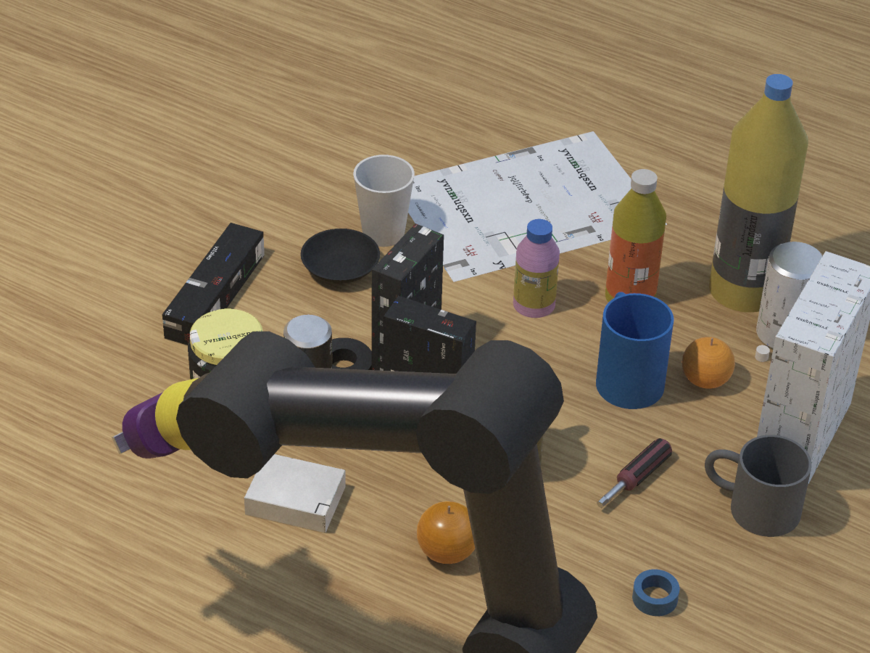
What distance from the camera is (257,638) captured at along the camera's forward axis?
6.829 ft

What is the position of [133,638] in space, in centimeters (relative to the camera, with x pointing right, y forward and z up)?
(-30.9, 207.9, -31.9)

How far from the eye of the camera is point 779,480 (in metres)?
2.241

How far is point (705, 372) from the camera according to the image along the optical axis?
2.331 m

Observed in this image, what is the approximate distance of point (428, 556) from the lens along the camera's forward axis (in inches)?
84.31

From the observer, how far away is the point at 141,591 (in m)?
2.124

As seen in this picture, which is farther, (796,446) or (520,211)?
(520,211)

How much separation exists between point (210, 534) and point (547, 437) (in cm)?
39.9

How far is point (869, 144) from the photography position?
271.8cm

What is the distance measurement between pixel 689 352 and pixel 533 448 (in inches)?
24.51

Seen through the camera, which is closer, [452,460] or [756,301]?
[452,460]

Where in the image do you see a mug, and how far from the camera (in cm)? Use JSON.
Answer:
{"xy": [765, 483], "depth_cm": 214.9}

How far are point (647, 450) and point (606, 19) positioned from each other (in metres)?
0.881

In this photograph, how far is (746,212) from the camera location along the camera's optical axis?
2368 mm

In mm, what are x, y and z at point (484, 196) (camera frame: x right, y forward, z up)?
(64, 2619, 168)

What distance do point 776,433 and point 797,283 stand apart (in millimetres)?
212

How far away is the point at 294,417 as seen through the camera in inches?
69.92
